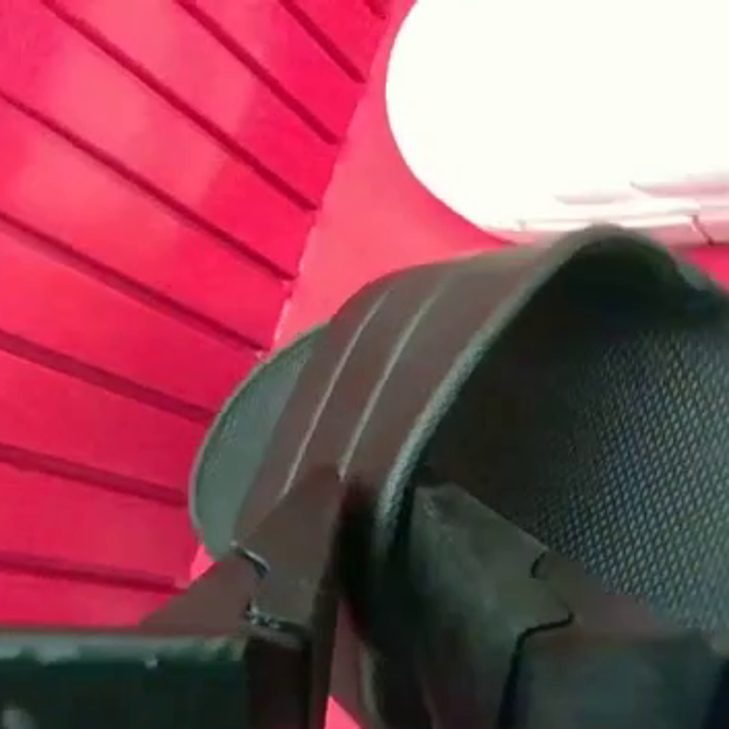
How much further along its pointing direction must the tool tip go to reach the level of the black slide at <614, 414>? Still 3.1 cm.
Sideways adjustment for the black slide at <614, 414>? Something like 5.3 cm to the right.
